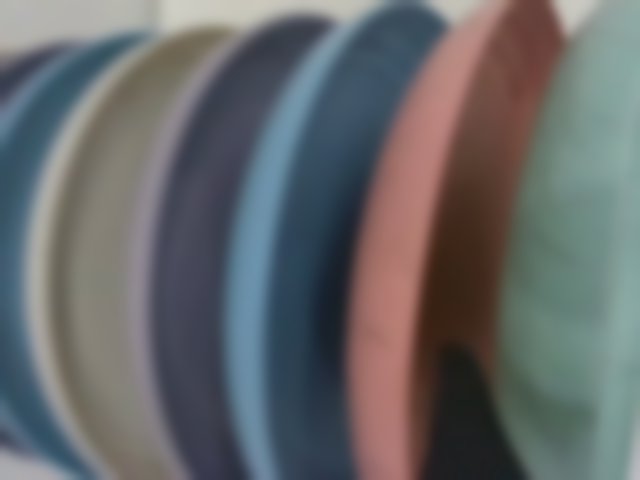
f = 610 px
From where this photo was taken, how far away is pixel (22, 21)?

Looks like 51.8 centimetres.

